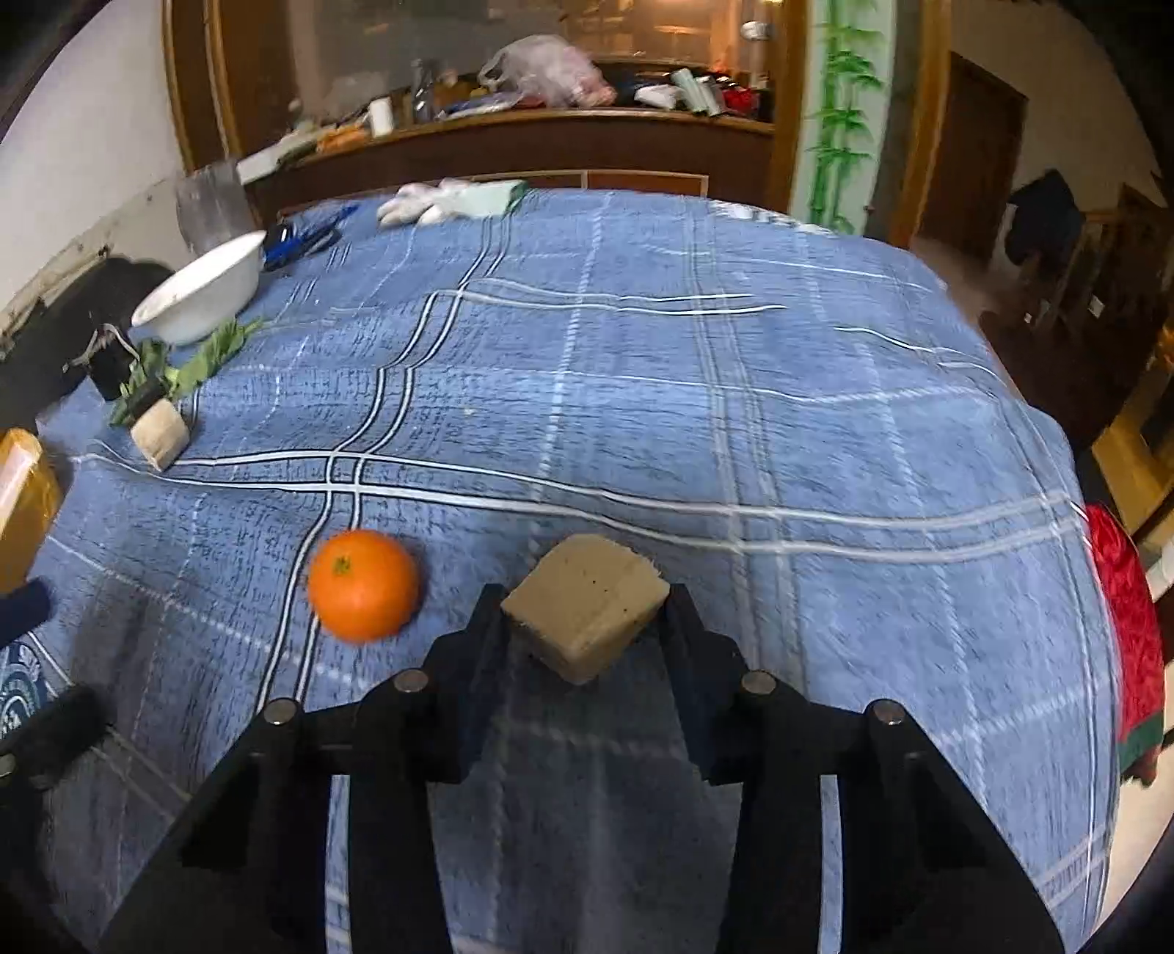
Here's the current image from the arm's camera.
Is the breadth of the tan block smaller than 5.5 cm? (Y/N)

Y.

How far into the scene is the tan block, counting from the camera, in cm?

That's 10.2 cm.

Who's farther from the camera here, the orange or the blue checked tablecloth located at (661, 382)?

Looks like the blue checked tablecloth.

